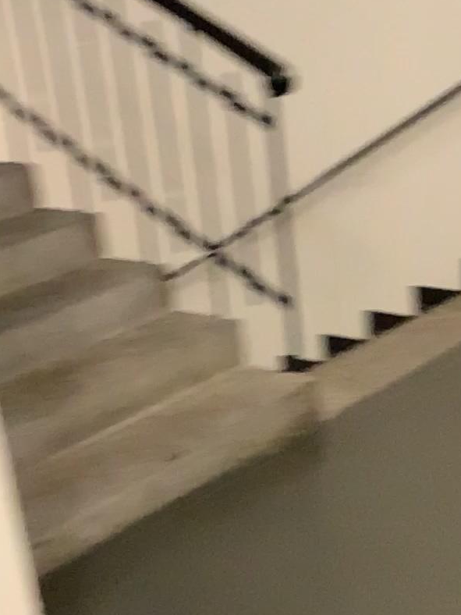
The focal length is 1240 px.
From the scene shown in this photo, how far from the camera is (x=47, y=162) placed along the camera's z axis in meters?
4.40

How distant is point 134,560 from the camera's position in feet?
10.2

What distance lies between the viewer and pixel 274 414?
3.70 meters

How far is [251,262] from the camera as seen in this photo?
4.03 meters

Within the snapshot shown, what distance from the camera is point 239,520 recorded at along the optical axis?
326 cm

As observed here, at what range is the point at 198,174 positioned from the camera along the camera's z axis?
13.5 feet

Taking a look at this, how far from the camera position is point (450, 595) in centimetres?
277

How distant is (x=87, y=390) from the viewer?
358 cm

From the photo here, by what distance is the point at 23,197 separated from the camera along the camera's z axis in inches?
170
